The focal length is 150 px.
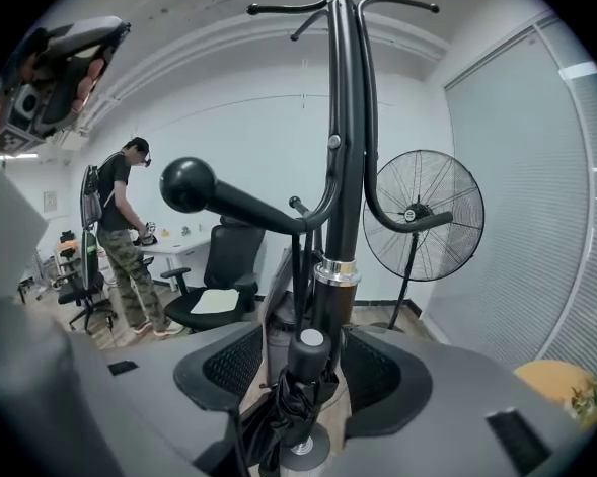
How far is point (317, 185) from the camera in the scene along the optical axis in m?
1.310

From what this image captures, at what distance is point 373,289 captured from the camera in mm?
1442

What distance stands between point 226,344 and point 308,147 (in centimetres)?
148.5

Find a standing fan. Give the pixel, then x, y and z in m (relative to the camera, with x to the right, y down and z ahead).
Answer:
(418, 211), at (0.709, -0.171, 0.760)

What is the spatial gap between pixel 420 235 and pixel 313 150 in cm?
109.0

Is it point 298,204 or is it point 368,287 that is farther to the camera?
point 368,287

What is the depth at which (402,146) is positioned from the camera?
114.1 cm

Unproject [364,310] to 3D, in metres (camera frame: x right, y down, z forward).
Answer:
(0.690, 0.750, 1.414)

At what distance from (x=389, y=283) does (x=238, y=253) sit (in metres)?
1.519

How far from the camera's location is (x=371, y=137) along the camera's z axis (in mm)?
122

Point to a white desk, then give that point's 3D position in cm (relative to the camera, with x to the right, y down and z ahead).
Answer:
(173, 244), at (-108.6, 4.2, 111.4)

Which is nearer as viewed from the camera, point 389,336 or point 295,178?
point 389,336

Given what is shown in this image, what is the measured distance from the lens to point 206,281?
1.159 m

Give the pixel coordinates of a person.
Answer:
(117, 240)

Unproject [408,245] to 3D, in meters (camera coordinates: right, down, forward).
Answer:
(0.731, 0.040, 0.872)

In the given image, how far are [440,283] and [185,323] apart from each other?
78.95 inches

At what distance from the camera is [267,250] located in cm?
146.0

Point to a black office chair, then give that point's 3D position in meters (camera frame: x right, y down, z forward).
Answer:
(225, 274), at (-0.616, 0.303, 1.188)

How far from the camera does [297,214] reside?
1.368 m

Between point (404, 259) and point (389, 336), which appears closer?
point (389, 336)

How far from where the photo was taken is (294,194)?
1.342 meters
